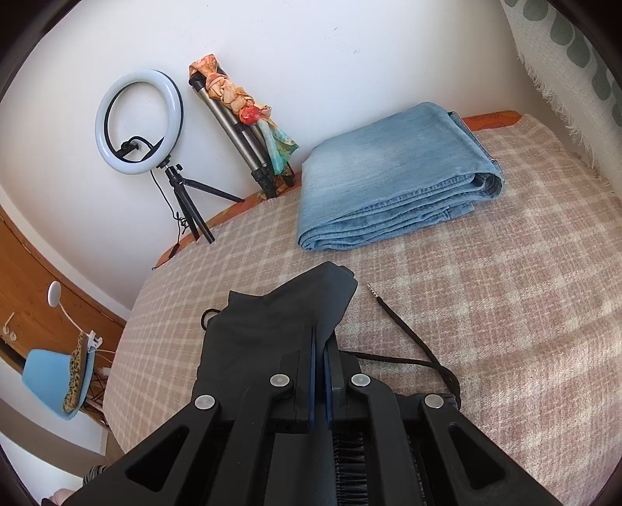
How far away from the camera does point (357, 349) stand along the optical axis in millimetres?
192

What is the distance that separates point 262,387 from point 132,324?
748 mm

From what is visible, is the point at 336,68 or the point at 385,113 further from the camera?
the point at 385,113

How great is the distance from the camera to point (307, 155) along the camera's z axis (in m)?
0.438

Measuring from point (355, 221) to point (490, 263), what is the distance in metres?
0.144

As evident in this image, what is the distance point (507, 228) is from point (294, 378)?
0.226m

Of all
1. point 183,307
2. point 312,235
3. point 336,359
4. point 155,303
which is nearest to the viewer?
point 336,359

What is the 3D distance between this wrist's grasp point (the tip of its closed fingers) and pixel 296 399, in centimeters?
6.0

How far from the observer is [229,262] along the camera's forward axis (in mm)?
392

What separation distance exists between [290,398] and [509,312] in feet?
0.563

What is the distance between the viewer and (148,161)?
39.1 centimetres

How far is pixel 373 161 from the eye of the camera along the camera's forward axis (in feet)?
0.937

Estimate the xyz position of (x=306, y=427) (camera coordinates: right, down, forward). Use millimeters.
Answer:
(-2, 48, 62)

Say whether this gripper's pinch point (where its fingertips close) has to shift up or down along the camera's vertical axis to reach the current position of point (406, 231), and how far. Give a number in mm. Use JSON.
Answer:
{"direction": "up", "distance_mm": 76}

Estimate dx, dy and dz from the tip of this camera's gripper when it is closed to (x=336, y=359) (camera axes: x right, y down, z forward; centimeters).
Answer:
(0.8, -0.1, -3.9)

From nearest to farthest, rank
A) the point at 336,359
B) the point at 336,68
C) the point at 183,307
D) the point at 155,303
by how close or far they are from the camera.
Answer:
1. the point at 336,359
2. the point at 336,68
3. the point at 183,307
4. the point at 155,303

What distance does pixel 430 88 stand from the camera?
29.3cm

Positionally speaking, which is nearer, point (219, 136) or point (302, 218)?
point (302, 218)

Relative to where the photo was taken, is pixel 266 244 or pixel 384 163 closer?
pixel 384 163

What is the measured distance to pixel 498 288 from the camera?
153mm

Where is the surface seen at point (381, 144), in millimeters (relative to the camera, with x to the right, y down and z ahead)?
(97, -179, 301)

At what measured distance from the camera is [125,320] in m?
1.481

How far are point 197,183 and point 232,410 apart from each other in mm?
535

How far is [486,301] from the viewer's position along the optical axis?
153 mm

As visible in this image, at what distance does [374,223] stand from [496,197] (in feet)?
0.446

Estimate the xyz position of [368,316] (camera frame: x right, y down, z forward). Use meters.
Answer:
(0.048, 0.042, 0.205)

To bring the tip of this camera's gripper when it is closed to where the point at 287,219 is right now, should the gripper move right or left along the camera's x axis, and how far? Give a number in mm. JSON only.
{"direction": "left", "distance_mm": 43}
